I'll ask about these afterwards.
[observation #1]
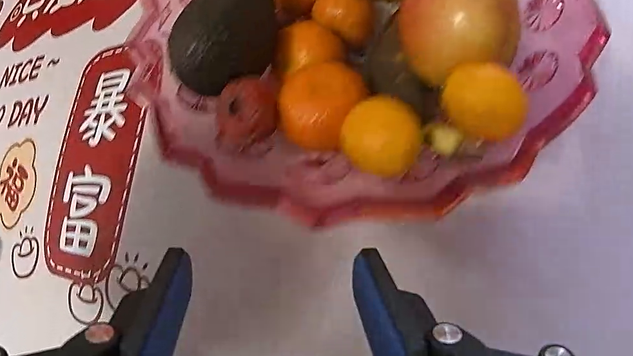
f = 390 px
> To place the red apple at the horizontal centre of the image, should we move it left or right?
left
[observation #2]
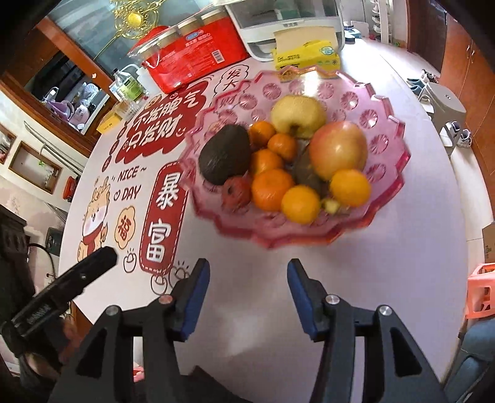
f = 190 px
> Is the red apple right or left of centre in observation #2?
right
